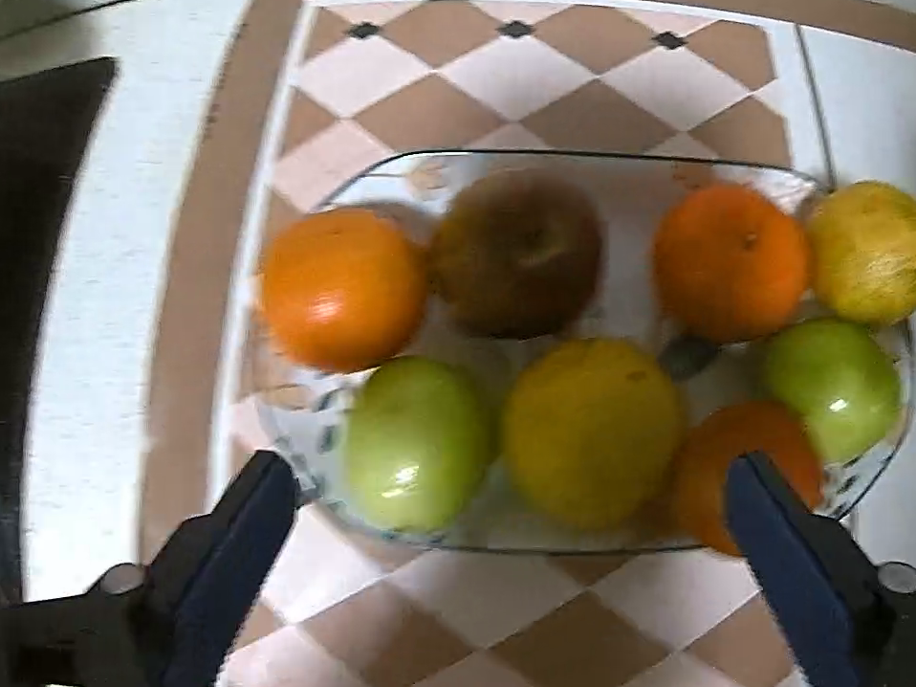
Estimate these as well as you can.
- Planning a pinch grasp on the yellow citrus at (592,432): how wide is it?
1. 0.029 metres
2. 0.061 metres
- 2
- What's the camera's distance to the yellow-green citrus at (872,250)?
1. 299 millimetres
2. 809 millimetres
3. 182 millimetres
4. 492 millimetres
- 3
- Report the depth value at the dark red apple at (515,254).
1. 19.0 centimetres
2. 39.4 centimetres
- 1
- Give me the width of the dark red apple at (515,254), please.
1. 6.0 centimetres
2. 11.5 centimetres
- 1
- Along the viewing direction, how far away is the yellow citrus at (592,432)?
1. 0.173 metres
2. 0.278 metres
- 1
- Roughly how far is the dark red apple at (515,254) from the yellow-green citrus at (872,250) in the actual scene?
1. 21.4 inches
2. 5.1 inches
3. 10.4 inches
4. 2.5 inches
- 2
